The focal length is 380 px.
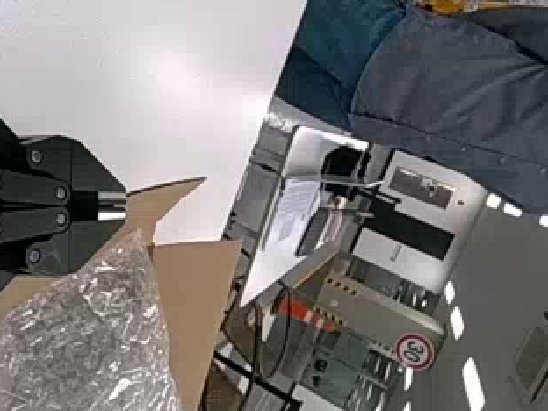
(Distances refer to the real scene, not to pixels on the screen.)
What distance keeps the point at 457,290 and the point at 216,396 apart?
7.44 meters

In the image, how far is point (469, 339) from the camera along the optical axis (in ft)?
18.81

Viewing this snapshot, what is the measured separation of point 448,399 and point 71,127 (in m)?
6.56

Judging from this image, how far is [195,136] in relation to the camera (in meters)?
0.43

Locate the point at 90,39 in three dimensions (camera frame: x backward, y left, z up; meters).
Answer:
(-0.267, 0.129, 0.117)

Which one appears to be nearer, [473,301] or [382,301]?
[473,301]

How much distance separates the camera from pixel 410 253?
9392mm

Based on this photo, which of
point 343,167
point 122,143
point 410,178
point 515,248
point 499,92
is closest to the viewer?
point 122,143

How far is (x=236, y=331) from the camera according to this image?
7.104 feet

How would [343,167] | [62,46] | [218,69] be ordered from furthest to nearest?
[343,167] → [218,69] → [62,46]

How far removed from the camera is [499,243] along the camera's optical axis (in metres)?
6.34

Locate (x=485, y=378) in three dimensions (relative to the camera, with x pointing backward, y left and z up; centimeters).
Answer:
(-455.8, -257.5, -211.1)

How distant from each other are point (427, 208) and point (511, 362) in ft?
18.10

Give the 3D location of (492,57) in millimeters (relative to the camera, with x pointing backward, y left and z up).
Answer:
(-817, -476, 324)

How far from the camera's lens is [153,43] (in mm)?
320

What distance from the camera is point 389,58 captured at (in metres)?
0.86

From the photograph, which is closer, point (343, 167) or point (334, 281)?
point (343, 167)

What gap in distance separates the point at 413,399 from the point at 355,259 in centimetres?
352.9

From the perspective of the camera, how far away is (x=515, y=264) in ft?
17.13

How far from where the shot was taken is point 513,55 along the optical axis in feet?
2.67

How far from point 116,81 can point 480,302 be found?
6.81 meters

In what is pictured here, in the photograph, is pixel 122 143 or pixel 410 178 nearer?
pixel 122 143

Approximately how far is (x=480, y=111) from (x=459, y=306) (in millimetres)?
7303
